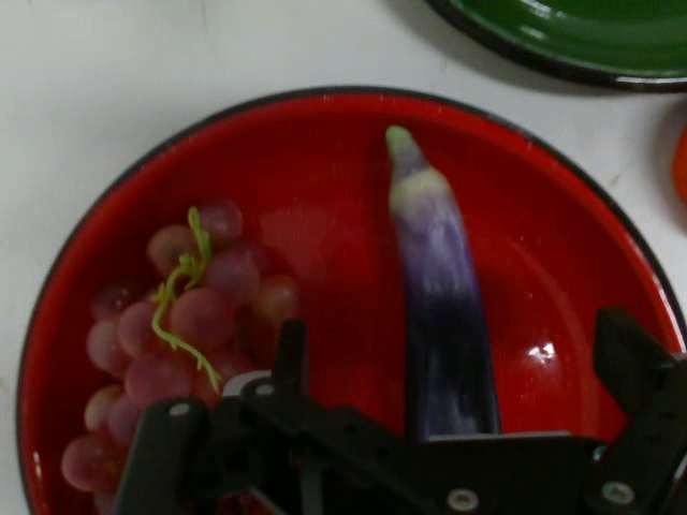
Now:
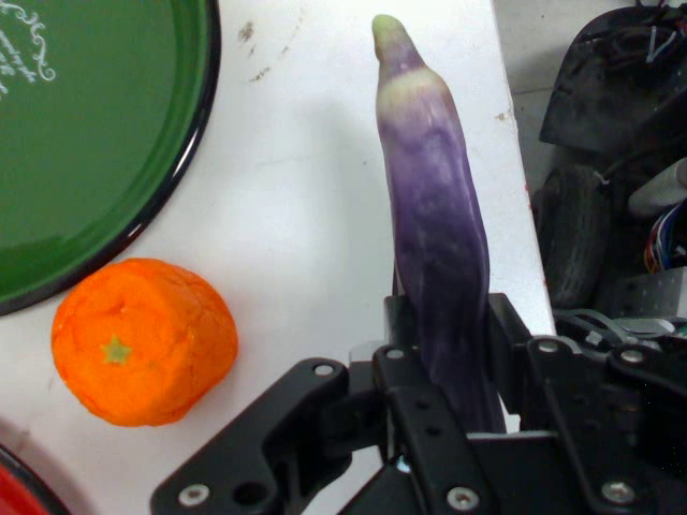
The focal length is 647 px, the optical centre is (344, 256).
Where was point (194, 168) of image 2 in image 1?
out of view
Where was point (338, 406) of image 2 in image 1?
moved
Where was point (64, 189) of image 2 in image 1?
out of view
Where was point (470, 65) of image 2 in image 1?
out of view
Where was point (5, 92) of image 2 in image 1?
out of view
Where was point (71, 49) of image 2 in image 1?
out of view
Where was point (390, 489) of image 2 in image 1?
on the gripper
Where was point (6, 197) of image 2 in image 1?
out of view
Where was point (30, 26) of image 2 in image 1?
out of view
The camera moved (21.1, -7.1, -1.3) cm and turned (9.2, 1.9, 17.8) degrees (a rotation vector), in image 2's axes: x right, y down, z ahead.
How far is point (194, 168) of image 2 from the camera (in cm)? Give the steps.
Same point in image 1: out of view, so can't triangulate
Depth by eye: about 28.3 cm
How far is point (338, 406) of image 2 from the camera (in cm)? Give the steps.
Same point in image 1: it moved, so can't triangulate
Depth by eye: about 14.1 cm
